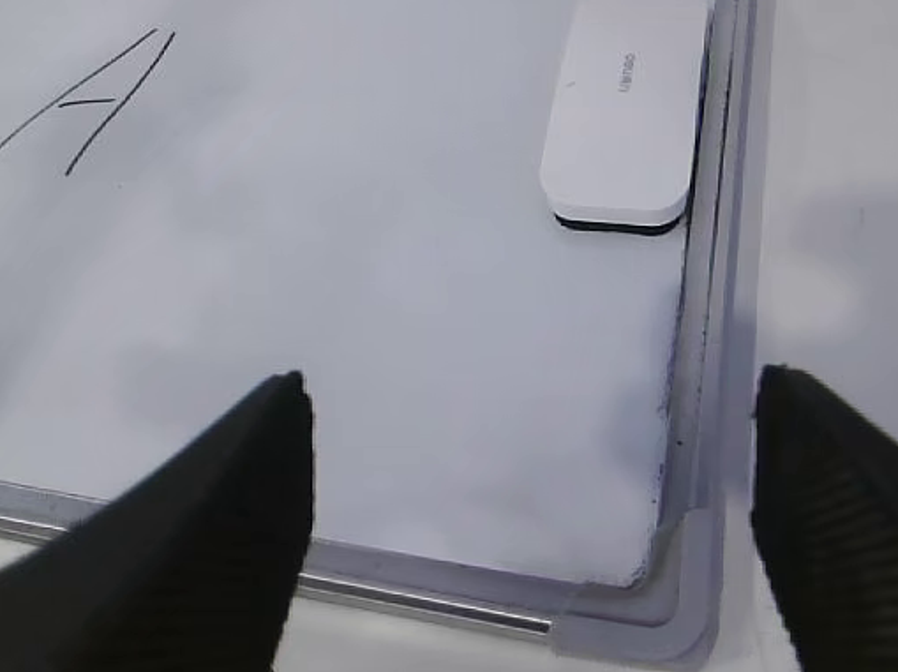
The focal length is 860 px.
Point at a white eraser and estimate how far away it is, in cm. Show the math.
Pixel: (616, 163)
Edge pixels: (554, 102), (696, 116)
Apparent size = √((696 - 554)² + (116 - 102)²) = 143 px
Real size ≈ 6.4 cm
Distance = focal length × real size / apparent size = 860 × 6.4 / 143 = 38.5 cm
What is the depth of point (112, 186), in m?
0.417
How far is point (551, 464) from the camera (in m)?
0.298
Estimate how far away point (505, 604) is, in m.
0.269
